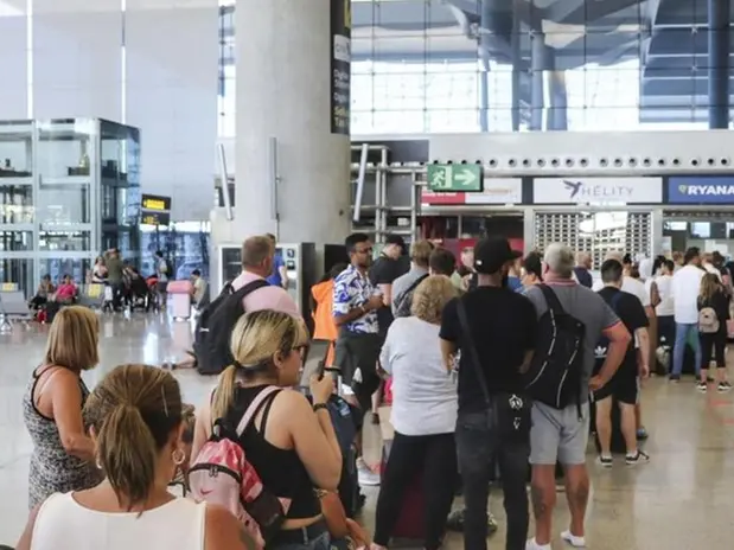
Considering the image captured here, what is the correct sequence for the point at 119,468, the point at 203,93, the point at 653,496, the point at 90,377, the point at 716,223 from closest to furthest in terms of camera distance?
the point at 119,468 → the point at 653,496 → the point at 90,377 → the point at 716,223 → the point at 203,93

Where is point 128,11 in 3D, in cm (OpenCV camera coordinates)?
(-946, -1048, 4055)

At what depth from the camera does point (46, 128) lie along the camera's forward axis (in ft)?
103

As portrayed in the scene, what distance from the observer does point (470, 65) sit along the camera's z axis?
27961 millimetres

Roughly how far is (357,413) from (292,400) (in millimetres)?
3544

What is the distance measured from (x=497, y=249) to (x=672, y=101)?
22986 mm

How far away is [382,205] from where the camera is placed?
12.6 m

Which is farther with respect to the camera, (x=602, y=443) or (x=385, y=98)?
(x=385, y=98)

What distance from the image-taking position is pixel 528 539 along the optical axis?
606 cm

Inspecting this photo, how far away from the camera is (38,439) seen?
155 inches

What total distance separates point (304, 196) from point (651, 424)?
5.14 meters

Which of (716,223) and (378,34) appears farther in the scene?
(378,34)

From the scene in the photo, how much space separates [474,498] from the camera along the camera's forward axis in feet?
17.0

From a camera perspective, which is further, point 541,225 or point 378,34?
point 378,34

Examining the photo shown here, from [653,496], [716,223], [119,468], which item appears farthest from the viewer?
[716,223]

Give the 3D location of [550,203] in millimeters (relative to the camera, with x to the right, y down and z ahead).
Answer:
(4326, -1688, 23947)

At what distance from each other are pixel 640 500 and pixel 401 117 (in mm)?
22239

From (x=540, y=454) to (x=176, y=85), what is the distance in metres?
36.3

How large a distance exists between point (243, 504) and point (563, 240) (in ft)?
71.2

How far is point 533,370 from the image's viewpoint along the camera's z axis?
5262mm

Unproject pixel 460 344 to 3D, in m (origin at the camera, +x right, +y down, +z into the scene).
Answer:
(0.47, 0.34, 5.06)

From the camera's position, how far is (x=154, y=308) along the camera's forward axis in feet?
109

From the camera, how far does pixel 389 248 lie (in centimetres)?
882
